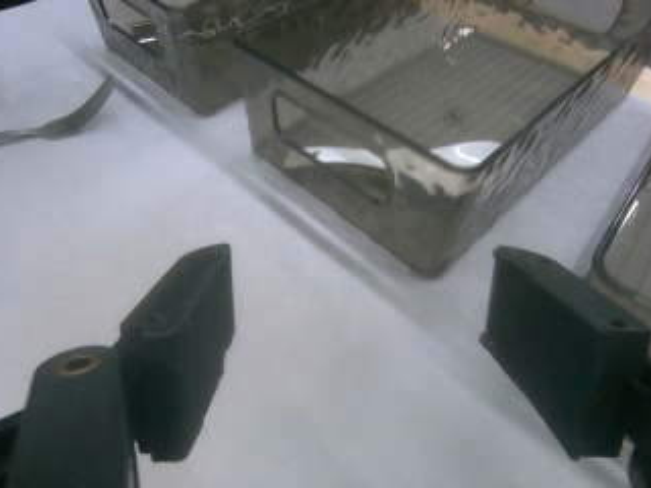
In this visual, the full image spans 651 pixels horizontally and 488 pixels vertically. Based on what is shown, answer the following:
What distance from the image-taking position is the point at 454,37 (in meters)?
0.388

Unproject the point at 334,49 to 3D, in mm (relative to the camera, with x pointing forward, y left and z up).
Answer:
(298, -6, 131)

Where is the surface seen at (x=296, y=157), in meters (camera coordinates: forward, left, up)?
(0.253, 0.017, 0.050)

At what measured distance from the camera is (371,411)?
0.617 feet

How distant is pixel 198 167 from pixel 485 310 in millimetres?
191

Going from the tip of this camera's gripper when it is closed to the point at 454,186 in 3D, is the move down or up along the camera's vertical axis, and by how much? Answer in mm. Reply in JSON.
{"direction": "up", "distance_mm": 30}

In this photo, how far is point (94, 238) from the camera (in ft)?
0.803

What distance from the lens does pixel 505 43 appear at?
0.384 metres

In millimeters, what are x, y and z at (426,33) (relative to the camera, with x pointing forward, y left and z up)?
(364, -83, 174)

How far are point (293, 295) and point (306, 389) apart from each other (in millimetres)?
49

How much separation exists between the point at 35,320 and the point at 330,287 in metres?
0.145

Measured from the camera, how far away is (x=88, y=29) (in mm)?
392

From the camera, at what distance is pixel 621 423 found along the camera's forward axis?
7.2cm

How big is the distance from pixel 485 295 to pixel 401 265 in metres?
0.045

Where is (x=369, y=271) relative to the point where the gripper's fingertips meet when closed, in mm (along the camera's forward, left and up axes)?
(121, -15, -8)

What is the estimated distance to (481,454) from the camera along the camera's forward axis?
0.178 metres

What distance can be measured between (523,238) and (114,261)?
0.225 meters

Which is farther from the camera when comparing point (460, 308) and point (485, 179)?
point (460, 308)

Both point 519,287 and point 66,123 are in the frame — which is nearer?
point 519,287

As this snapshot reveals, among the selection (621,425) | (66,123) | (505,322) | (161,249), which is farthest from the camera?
(66,123)

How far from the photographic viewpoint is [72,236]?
24.5 cm

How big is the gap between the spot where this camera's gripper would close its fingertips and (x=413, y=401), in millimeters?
104

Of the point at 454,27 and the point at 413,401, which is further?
the point at 454,27

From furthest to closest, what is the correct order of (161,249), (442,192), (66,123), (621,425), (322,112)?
1. (66,123)
2. (161,249)
3. (322,112)
4. (442,192)
5. (621,425)

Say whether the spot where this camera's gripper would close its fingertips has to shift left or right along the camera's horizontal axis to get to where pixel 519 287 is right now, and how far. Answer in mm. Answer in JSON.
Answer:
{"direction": "right", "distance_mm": 31}

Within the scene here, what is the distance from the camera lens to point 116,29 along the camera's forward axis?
1.082ft

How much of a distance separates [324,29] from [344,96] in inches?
2.33
